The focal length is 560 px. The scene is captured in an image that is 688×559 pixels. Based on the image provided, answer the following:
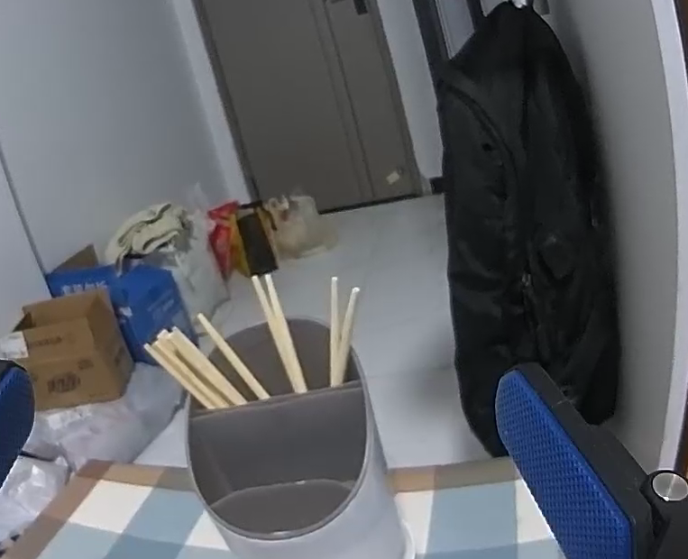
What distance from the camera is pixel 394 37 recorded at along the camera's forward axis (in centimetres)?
231.9

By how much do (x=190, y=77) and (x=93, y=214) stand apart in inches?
42.30

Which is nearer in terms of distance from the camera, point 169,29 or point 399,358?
point 399,358

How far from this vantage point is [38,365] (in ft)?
3.807

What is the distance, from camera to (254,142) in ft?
8.760

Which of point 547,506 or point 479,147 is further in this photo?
point 479,147

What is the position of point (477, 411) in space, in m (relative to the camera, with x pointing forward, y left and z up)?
(0.581, -0.146, -0.144)

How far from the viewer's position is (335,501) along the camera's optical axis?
288mm

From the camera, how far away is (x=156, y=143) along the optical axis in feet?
6.853

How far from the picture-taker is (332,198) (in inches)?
107.37

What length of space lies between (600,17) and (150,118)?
6.633ft

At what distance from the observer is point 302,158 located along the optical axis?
2664 millimetres

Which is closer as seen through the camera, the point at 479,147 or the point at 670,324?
the point at 670,324

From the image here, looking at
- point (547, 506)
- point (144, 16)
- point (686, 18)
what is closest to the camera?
point (547, 506)

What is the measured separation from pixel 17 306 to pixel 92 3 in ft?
3.886

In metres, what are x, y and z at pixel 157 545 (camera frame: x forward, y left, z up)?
(0.405, 0.144, -0.225)

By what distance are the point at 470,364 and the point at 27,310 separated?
119.0cm

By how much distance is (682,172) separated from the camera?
281 millimetres

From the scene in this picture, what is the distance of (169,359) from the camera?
322 millimetres

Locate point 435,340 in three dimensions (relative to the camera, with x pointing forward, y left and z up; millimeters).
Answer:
(1423, -236, -159)

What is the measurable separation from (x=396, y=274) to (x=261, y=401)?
1553 millimetres

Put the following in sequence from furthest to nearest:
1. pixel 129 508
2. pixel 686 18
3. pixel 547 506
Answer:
pixel 129 508, pixel 686 18, pixel 547 506

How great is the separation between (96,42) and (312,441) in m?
1.910
